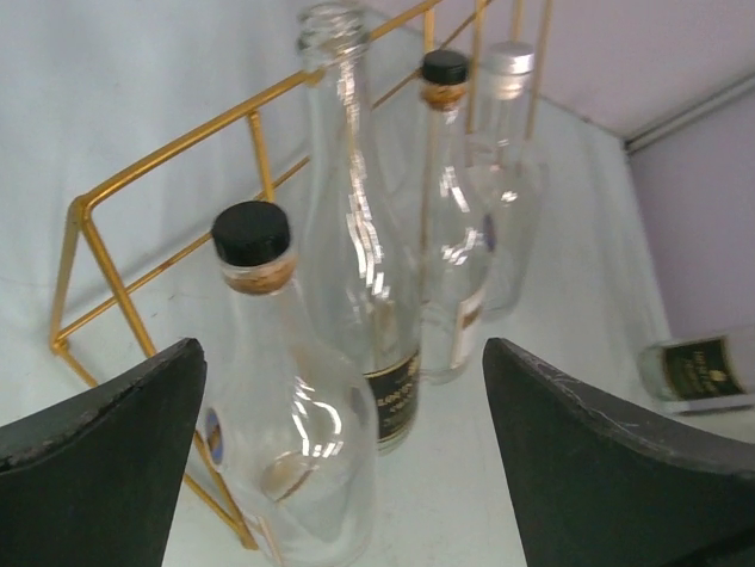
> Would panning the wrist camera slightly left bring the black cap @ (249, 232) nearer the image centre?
yes
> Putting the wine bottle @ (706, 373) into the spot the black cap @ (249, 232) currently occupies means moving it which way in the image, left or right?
left
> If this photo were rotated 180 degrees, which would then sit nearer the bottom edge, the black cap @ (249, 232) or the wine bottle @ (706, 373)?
the black cap
